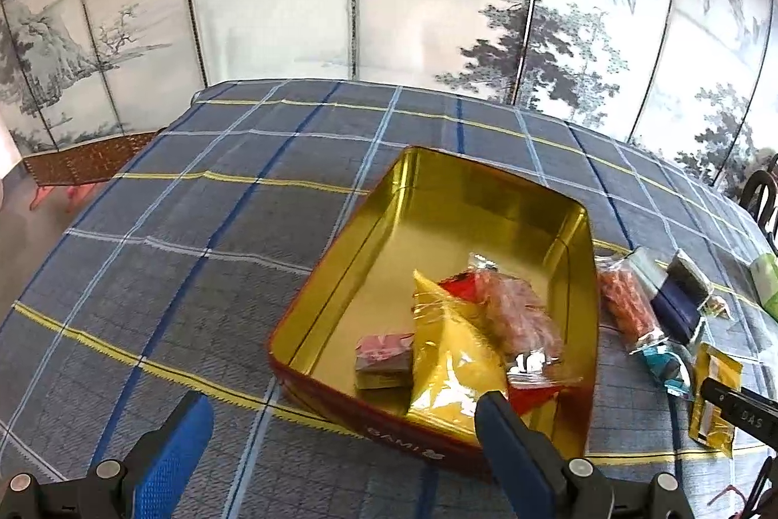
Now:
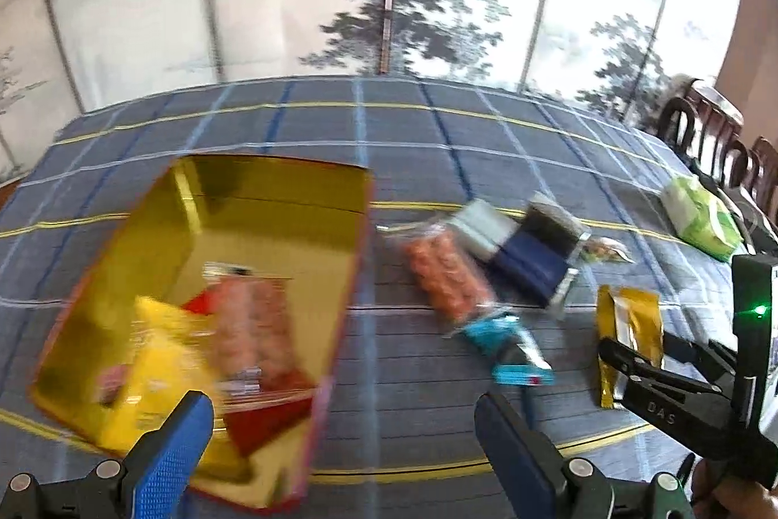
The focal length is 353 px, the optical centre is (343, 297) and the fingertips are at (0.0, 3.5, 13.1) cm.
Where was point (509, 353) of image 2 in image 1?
[671, 373]
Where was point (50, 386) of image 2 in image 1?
[290, 345]
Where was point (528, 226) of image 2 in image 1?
[674, 277]
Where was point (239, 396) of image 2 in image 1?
[526, 376]
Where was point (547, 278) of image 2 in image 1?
[688, 322]
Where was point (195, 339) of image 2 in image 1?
[470, 319]
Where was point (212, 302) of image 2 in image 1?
[481, 289]
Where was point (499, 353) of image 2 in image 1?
[662, 373]
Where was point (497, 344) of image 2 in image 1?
[662, 365]
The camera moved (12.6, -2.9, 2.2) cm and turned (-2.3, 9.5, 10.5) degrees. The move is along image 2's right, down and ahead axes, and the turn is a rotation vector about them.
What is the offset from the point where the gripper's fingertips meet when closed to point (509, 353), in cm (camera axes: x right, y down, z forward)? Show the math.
Same point in image 1: (671, 373)
Lens distortion: too large to triangulate
Depth ≈ 19.6 cm
Right of the camera ≈ 10.1 cm
Down from the camera ≈ 3.4 cm
Offset = (right, down, depth) - fingertips = (10.1, 3.4, 19.6) - (0.0, 3.5, 13.1) = (10.1, -0.1, 6.5) cm
Would closing now pinch that exact spot? no
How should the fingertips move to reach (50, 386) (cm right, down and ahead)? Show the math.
Same point in image 1: (290, 345)
Lens distortion: too large to triangulate
Depth ≈ 16.0 cm
Right of the camera ≈ -18.6 cm
Down from the camera ≈ 5.6 cm
Offset = (right, down, depth) - fingertips = (-18.6, 5.6, 16.0) - (0.0, 3.5, 13.1) = (-18.6, 2.1, 2.9) cm
Would closing now pinch that exact spot? no
